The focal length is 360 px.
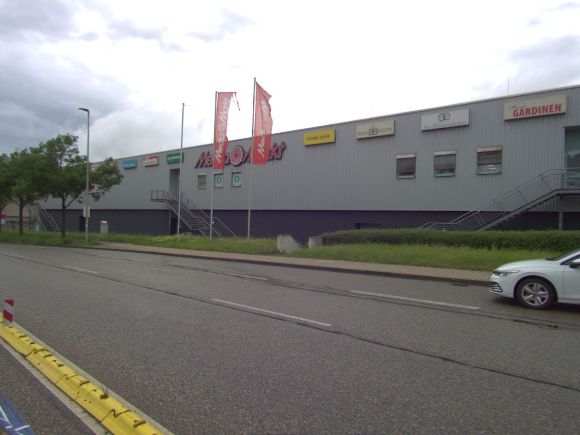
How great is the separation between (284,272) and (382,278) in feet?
11.8

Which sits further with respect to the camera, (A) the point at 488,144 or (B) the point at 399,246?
(A) the point at 488,144

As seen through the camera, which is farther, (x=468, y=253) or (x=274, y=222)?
(x=274, y=222)

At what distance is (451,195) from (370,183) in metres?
5.85

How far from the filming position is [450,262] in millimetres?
13741

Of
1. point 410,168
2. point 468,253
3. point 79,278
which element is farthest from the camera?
point 410,168

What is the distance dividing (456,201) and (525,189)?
382 centimetres

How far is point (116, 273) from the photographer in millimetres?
11563

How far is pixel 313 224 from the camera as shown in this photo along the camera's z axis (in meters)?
31.2

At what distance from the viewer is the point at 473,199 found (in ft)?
78.2

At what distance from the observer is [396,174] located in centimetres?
2691

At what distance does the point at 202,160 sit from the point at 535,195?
30.3 m

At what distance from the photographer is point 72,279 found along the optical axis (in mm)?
10241

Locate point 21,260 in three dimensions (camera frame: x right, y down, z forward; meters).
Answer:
(-11.88, 1.86, 15.69)

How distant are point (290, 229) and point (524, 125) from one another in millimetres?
18659

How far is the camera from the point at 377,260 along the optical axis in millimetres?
15255

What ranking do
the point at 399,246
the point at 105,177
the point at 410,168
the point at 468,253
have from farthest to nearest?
the point at 105,177, the point at 410,168, the point at 399,246, the point at 468,253

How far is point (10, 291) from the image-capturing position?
799cm

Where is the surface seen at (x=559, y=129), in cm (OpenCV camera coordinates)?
(1557, -492, 2135)

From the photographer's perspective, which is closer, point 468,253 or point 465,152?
point 468,253

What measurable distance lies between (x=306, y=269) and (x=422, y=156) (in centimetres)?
1554

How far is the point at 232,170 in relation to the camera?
3694 centimetres

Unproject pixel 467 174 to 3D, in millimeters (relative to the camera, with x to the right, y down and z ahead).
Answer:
(11647, -2733, 24061)
